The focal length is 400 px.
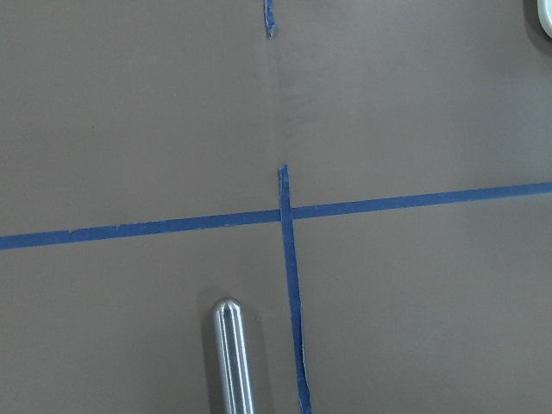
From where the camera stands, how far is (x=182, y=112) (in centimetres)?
31.7

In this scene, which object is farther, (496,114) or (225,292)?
(496,114)

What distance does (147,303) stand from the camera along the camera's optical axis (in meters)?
0.309

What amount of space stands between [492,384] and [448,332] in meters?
0.065

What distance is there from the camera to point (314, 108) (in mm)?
335

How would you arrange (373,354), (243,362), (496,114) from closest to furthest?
(243,362)
(373,354)
(496,114)

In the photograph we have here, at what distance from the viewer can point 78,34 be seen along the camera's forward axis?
304 millimetres

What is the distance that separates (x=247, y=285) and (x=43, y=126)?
196 millimetres

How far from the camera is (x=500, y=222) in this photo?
36.3 centimetres

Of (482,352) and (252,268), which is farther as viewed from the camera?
(482,352)

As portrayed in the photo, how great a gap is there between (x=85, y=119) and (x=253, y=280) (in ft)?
0.587

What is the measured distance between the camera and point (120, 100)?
0.309m

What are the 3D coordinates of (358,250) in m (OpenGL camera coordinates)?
(0.069, -0.035, -0.339)

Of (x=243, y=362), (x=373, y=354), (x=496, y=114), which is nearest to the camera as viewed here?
(x=243, y=362)

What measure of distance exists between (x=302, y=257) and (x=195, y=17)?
0.211 metres

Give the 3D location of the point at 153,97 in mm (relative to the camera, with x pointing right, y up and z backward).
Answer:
(-96, 88, -313)

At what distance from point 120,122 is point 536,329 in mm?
404

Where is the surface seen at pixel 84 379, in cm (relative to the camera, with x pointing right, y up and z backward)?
(-14.4, -12.8, -30.1)

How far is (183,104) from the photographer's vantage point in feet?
1.039

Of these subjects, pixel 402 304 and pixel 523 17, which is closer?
pixel 402 304

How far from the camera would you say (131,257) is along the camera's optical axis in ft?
1.010

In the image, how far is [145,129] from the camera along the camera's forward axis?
12.26 inches

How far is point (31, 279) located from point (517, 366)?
415 mm
